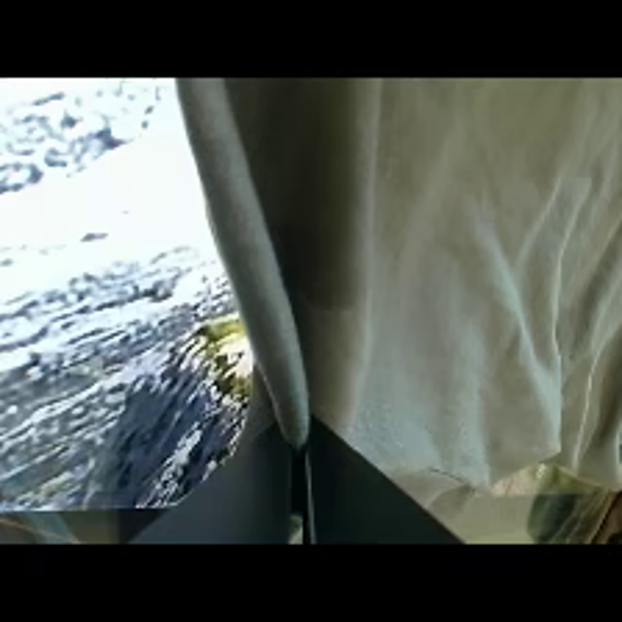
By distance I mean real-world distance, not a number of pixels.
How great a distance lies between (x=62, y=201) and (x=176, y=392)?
0.267 feet

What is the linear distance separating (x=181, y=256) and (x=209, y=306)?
23 mm

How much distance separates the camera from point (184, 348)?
0.220 metres

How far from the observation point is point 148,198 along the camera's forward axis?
0.612 ft

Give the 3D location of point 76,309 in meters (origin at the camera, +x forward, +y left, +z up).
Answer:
(0.187, 0.060, 0.003)

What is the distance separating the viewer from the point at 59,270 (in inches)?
7.02

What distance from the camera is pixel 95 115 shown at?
165 millimetres

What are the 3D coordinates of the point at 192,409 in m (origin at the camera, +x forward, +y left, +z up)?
(0.235, 0.034, -0.031)

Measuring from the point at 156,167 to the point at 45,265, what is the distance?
0.040 meters

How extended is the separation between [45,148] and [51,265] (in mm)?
31

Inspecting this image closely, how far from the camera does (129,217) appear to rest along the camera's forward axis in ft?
0.608

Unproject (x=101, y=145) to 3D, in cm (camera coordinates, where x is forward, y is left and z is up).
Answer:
(17.0, 4.8, 4.5)

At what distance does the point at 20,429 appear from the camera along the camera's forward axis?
0.630ft

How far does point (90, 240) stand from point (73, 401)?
5.1 cm

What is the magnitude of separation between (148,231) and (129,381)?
0.050m

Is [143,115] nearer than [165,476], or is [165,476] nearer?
[143,115]

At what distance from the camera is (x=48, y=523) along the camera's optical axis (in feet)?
0.699

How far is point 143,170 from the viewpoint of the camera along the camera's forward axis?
7.13 inches

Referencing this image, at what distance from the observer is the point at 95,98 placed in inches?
6.44
